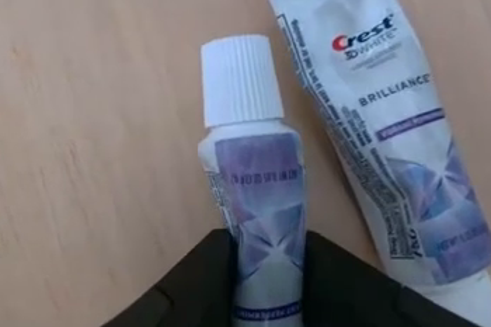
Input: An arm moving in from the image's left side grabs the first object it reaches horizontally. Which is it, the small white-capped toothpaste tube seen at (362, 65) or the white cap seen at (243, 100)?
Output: the white cap
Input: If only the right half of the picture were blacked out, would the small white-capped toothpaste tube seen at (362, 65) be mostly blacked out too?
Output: yes
